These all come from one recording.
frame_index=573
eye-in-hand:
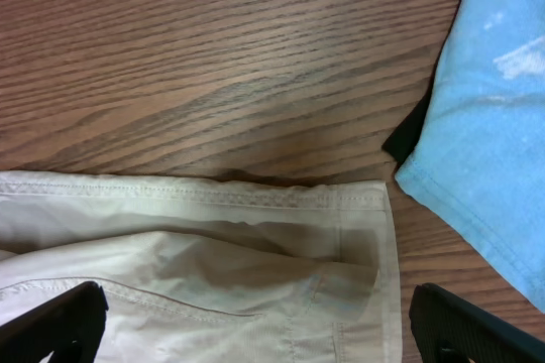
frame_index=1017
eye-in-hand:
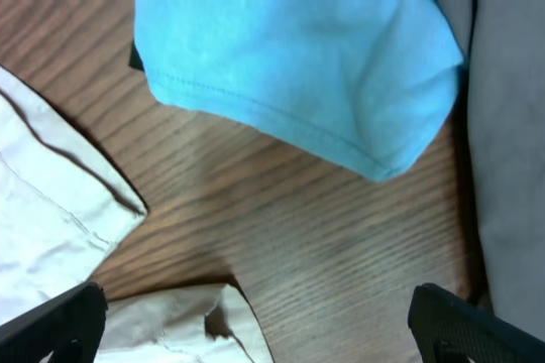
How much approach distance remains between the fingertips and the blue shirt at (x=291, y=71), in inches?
3.6

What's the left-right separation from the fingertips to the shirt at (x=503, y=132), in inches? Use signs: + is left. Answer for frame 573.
-5.0

